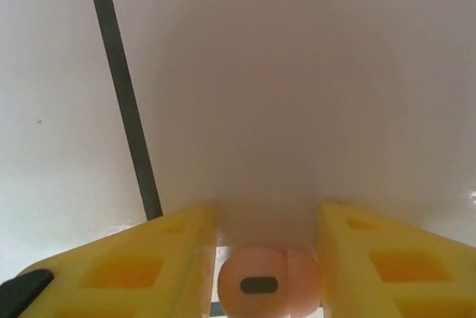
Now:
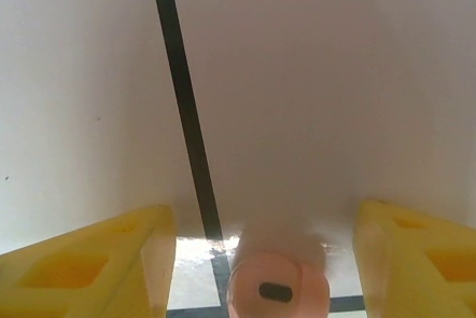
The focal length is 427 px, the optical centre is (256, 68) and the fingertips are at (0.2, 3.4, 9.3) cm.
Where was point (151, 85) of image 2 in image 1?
[91, 87]
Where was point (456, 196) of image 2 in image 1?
[415, 193]
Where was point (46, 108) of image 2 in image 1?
out of view
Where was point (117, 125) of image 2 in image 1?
[59, 128]
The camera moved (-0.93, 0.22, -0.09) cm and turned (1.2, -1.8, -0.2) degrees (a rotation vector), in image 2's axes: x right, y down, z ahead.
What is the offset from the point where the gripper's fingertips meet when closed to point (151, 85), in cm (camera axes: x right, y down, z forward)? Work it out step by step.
In image 1: (91, 87)
Lens distortion: small
Corrected for the turn = (91, 87) rotated by (-1.2, 1.8, 0.2) degrees = (106, 95)
Shift in x = 106 - 151 = -45 px
Pixels from centre = 106 - 256 = -150 px
Depth = (focal length * move right - pixels from centre * move ahead) / shift = (427 * (-0.93) - (-150) * (-0.09)) / (-45) = (-397.11 - 13.5) / (-45) = -410.61 / (-45) = 9.1 cm
Right of the camera = (x - centre x) * depth / focal length = (151 - 256) * 9.1 / 427 = -2.2 cm
Down from the camera = (y - centre y) * depth / focal length = (85 - 68) * 9.1 / 427 = 0.4 cm
From the fingertips = (right, down, depth) - fingertips = (-2.2, 0.4, 9.1) - (0.2, 3.4, 9.3) = (-2.4, -3.0, -0.2) cm
Between the fingers? no
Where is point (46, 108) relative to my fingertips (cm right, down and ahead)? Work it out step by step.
In image 1: out of view, so can't triangulate
Depth by eye: about 9.4 cm
Right of the camera = (x - centre x) * depth / focal length = (46 - 256) * 9.4 / 427 = -4.6 cm
Down from the camera = (y - centre y) * depth / focal length = (108 - 68) * 9.4 / 427 = 0.9 cm
From the fingertips = (right, down, depth) - fingertips = (-4.6, 0.9, 9.4) - (0.2, 3.4, 9.3) = (-4.8, -2.5, 0.1) cm
Between the fingers? no
